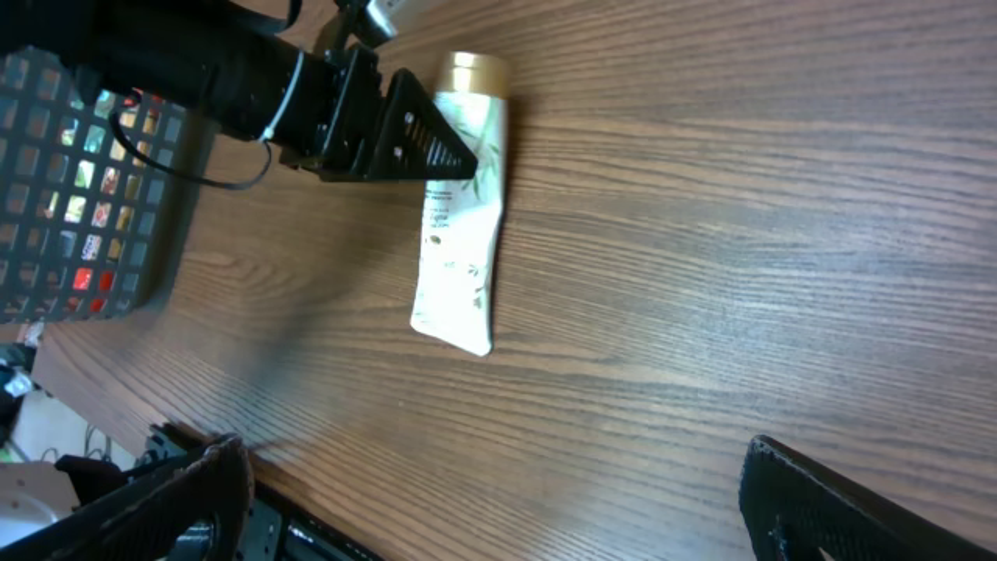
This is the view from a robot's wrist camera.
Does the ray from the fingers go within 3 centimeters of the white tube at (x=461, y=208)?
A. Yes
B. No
B.
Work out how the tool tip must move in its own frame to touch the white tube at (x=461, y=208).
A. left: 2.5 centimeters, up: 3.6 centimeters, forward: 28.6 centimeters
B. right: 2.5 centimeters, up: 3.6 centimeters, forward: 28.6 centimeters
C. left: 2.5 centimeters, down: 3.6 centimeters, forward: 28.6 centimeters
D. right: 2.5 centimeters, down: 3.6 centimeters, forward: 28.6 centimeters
C.
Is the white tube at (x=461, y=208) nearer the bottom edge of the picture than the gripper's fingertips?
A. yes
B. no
B.
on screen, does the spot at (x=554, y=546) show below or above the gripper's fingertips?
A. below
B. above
A.
